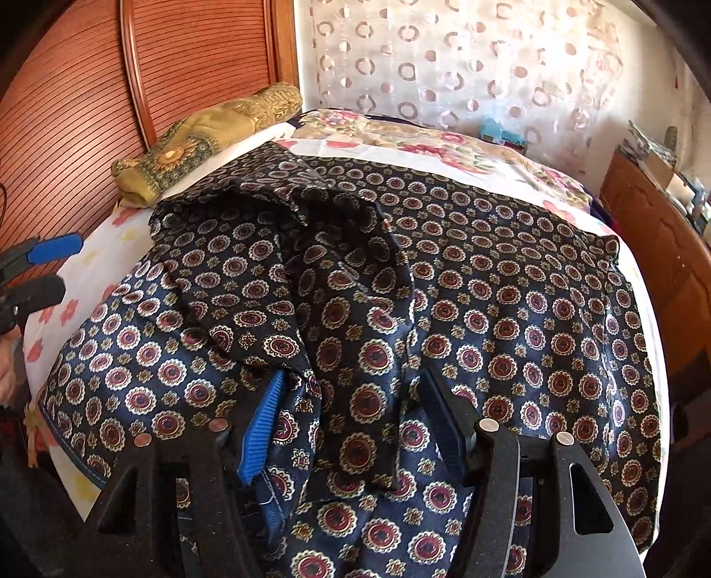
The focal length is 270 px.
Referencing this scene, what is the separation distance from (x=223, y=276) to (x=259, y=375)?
0.064 meters

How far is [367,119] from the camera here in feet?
3.495

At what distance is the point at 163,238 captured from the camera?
0.157 m

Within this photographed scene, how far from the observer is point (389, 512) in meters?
0.082

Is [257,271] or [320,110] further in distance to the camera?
[320,110]

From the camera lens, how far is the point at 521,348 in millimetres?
119

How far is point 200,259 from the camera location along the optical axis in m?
0.146

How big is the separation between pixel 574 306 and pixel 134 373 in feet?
0.803

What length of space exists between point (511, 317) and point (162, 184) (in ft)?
1.094

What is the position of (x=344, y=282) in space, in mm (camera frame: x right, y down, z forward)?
(-5, -10, 127)

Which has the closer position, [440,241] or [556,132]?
[440,241]

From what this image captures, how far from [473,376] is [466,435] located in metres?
0.052

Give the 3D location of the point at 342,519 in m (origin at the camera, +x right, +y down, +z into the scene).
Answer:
(-0.005, 0.081, 0.080)

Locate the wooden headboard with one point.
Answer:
[89, 111]

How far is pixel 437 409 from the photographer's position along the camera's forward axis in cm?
8.5

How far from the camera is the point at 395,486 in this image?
86 mm

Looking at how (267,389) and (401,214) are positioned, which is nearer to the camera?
(267,389)

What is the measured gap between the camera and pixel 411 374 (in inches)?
4.33
